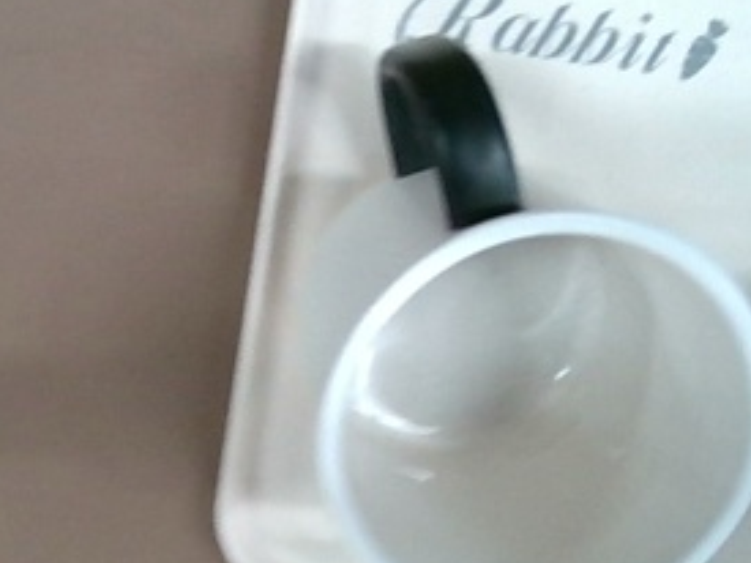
**Question:** Is the cup near (x=547, y=427) skinnier than 6 cm? (yes/no)
**Answer:** no

**Question:** State which way the cup near (x=547, y=427) must move sideways for it to be horizontally centred in the photo.
**Answer:** left

